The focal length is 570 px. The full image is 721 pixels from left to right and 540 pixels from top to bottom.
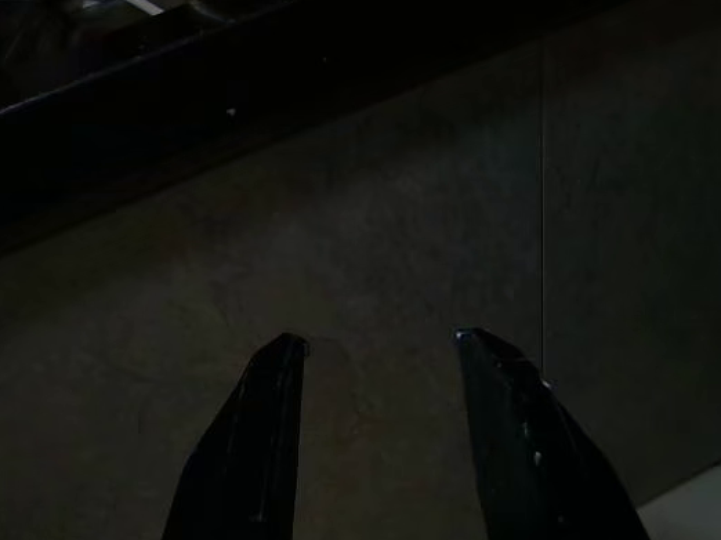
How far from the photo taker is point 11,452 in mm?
318

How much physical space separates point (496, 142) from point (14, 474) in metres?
0.355

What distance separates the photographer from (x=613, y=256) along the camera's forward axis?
444mm

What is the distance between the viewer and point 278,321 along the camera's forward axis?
344mm

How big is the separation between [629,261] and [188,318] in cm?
34.7

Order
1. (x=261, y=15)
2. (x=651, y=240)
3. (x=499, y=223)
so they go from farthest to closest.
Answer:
(x=651, y=240) → (x=499, y=223) → (x=261, y=15)

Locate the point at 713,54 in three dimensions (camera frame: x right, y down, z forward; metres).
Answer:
(0.234, -0.143, 0.376)

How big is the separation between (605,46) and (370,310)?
215mm

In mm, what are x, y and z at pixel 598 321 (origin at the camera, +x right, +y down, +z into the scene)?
(204, 43, 481)

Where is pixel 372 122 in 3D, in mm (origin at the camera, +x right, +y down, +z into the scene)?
(6, -79, 299)

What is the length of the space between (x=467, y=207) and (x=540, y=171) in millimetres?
56

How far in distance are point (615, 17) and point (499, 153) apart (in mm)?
100

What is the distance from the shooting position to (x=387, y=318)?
0.382 m

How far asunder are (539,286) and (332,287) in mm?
173

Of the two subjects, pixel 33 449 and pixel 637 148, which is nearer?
pixel 33 449

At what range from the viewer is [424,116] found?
0.310m

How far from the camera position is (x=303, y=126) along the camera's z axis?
0.285 meters

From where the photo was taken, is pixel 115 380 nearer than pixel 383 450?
Yes

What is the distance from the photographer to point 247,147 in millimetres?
278

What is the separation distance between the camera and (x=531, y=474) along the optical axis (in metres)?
0.076

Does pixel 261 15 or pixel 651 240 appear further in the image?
pixel 651 240

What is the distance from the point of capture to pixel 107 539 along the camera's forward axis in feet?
1.261

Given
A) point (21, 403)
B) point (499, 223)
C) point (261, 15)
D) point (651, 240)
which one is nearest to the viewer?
point (261, 15)
